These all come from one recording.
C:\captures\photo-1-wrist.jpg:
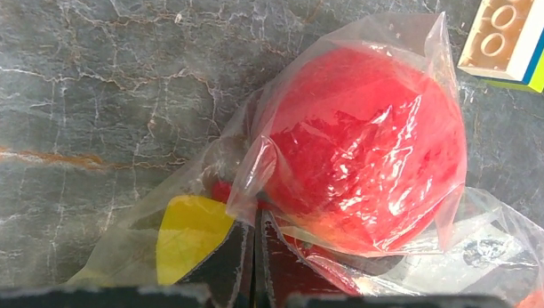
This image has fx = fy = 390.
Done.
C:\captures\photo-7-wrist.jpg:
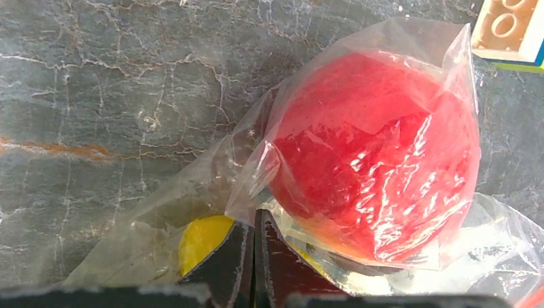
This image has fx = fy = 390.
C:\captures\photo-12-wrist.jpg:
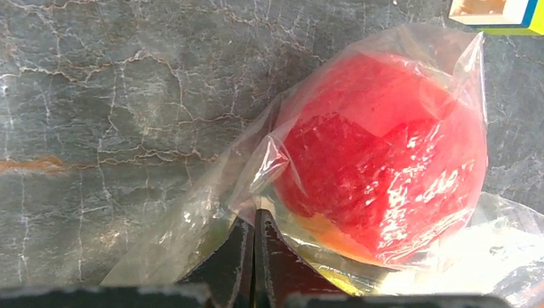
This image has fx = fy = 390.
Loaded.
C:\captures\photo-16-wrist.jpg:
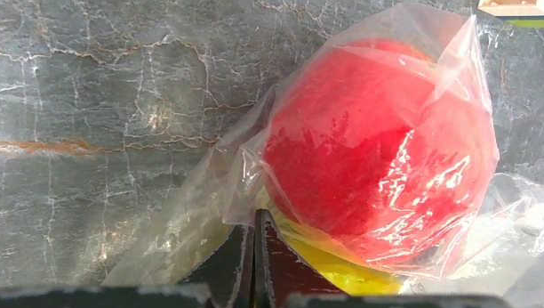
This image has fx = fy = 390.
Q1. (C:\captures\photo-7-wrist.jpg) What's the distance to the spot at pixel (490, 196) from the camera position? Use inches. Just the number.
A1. 12.3

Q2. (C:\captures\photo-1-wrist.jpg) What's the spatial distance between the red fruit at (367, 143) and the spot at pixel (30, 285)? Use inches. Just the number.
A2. 5.5

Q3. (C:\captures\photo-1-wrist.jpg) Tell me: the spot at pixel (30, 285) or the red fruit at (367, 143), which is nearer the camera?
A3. red fruit at (367, 143)

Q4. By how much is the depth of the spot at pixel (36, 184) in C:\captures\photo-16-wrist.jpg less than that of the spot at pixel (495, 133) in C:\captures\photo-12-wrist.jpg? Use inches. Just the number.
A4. 6.4

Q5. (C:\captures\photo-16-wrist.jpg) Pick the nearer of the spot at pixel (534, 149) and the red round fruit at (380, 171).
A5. red round fruit at (380, 171)

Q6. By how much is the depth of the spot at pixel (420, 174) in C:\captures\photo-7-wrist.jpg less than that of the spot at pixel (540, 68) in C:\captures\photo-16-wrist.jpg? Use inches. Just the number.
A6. 5.8

